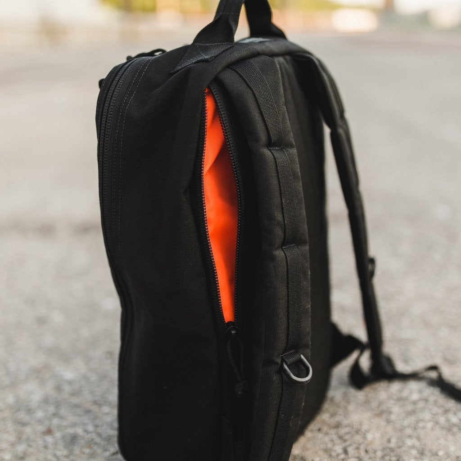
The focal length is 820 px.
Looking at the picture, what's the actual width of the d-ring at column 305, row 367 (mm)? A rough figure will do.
Around 31 millimeters across.

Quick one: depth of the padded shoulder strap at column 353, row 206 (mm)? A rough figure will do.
Around 1020 millimeters.

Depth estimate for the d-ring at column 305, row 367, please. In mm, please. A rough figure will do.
Maybe 873 millimeters.

